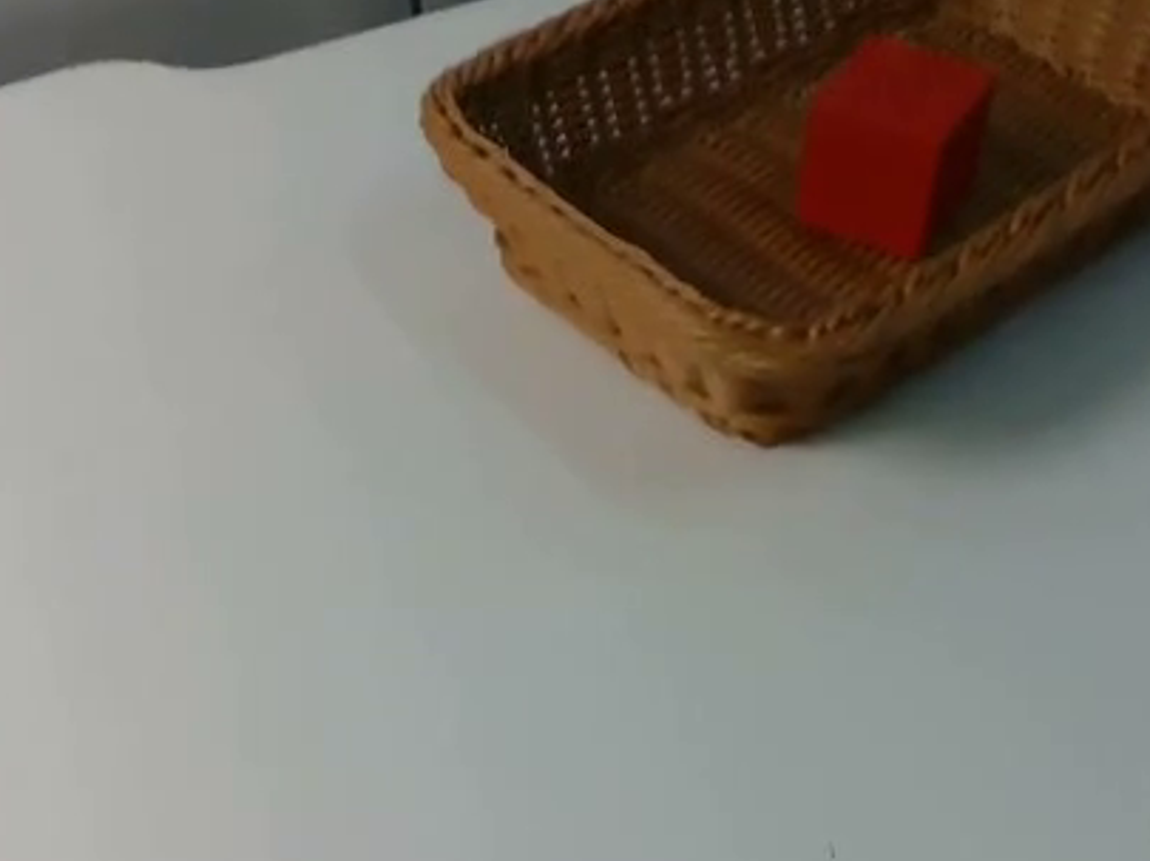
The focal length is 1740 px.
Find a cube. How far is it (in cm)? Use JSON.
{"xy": [893, 146], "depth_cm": 59.2}
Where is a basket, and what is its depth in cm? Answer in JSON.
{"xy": [665, 333], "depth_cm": 54.4}
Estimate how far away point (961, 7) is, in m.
0.72
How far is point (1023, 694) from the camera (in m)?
0.51
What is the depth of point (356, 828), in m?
0.49
